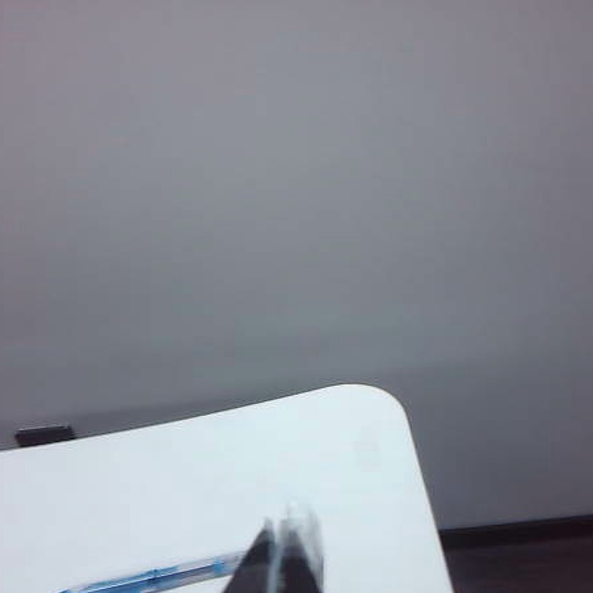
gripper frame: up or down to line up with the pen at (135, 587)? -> Go down.
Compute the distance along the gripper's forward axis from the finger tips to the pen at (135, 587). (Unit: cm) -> Close to 16.8 cm.
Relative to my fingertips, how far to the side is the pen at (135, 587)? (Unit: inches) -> Something like 4.5 in to the left.
